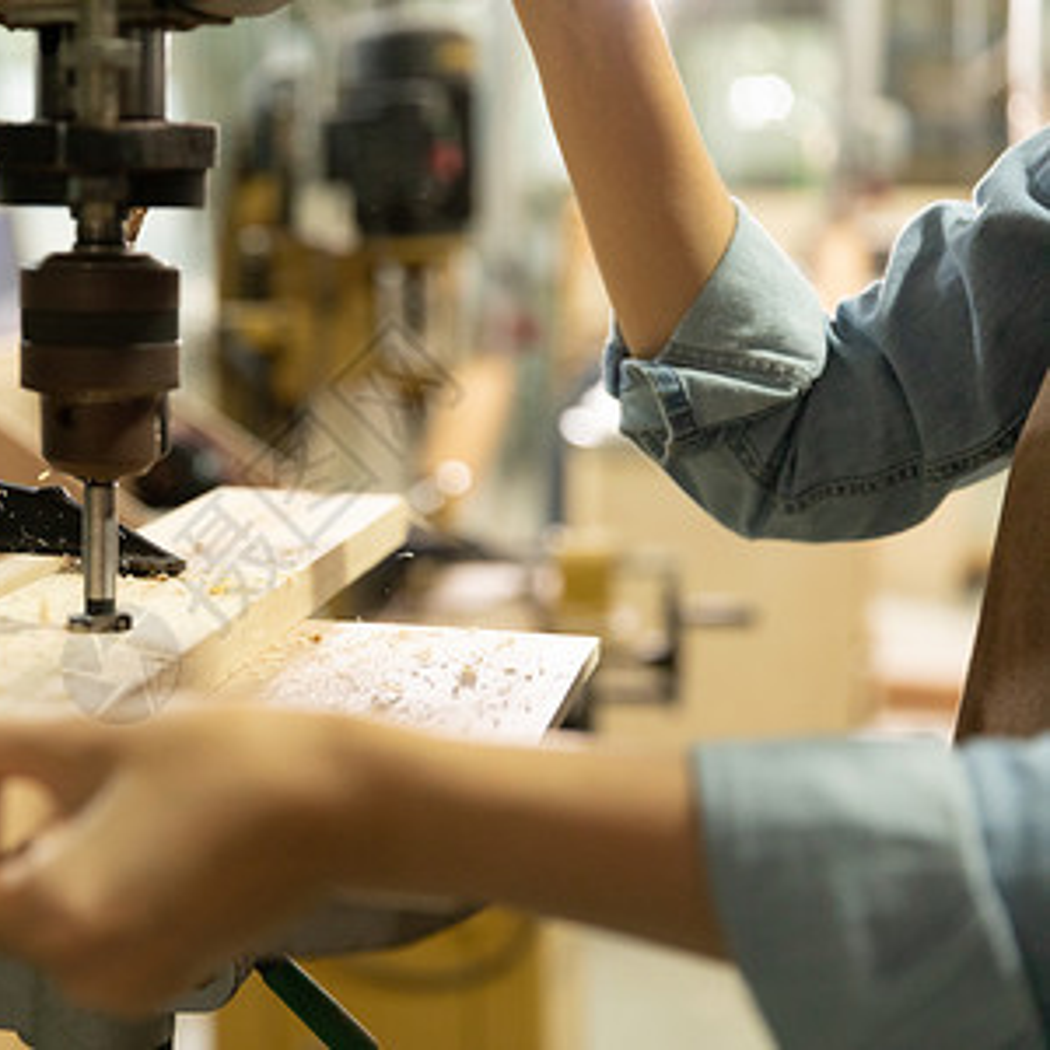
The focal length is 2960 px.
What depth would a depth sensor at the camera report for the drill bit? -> 1.109 meters
